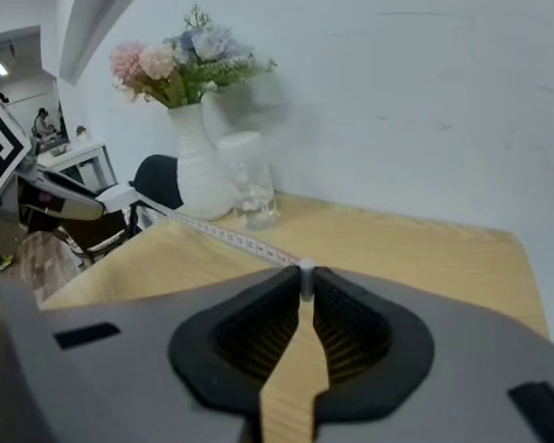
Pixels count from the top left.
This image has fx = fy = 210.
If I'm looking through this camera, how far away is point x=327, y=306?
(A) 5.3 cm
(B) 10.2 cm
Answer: B
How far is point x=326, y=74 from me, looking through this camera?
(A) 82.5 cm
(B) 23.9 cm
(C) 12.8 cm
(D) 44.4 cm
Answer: B
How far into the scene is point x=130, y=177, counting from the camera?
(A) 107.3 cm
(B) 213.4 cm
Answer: A
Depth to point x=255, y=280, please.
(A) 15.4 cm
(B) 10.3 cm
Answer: B
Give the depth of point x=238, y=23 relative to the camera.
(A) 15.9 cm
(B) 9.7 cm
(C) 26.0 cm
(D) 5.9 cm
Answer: C
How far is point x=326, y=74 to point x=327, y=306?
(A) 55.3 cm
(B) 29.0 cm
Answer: B
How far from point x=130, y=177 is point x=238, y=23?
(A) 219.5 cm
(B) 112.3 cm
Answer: B
